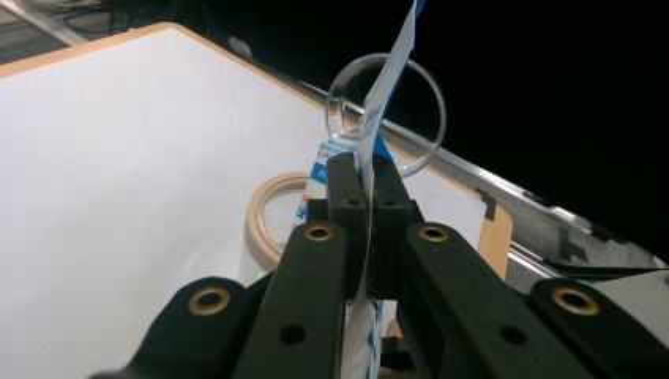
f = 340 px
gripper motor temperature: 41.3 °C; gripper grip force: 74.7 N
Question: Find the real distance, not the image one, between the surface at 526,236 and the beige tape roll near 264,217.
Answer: 138.1 cm.

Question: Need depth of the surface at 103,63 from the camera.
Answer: 40.4 cm.

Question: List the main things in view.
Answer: gripper, blue and white wrapper, tape roll, clear round plastic object, white-topped board

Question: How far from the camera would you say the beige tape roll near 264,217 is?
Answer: 21.1 cm.

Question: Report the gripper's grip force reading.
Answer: The gripper's grip force reads 74.7 N.

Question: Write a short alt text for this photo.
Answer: A black robot gripper holds a blue and white wrapper above a white-topped board.

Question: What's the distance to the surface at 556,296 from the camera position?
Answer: 6.1 cm.

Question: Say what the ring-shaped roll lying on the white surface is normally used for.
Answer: sticking things together

